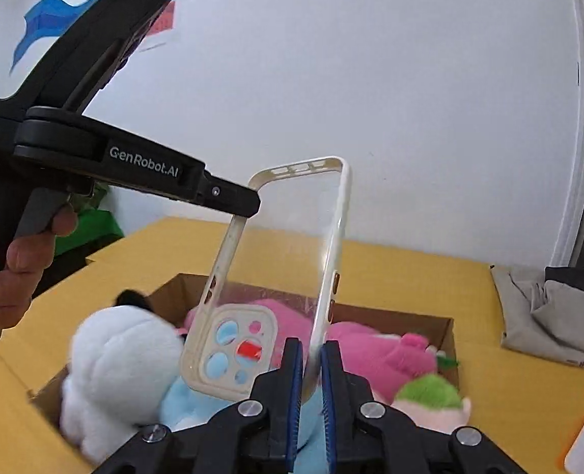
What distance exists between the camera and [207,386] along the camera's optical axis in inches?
5.37

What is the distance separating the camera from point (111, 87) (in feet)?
3.279

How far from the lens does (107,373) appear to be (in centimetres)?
24.9

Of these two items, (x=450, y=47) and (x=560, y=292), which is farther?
(x=450, y=47)

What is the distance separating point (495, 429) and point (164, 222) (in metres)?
1.071

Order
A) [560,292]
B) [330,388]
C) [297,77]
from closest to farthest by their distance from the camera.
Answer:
[330,388] → [560,292] → [297,77]

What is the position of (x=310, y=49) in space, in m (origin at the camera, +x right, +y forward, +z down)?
(0.043, 0.748, -0.514)

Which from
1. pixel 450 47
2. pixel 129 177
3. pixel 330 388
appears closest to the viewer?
pixel 330 388

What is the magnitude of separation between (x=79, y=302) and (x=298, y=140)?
686 millimetres

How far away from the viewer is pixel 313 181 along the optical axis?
0.200 m

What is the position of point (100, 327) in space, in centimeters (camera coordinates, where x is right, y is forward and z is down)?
(-20.4, 27.8, 9.0)

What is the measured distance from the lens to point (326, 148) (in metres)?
0.833

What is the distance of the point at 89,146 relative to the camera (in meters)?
0.098

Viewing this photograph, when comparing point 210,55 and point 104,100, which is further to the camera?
point 104,100

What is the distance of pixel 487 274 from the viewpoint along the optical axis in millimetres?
698

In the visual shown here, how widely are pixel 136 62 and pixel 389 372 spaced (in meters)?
1.222

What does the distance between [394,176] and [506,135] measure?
0.335 meters

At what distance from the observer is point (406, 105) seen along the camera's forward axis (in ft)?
2.370

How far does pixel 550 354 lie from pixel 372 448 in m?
0.564

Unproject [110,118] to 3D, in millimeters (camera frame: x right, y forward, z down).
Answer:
(-727, 1048, -484)

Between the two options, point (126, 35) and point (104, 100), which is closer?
point (126, 35)

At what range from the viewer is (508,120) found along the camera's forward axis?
0.634 metres

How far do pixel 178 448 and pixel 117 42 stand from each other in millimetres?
148
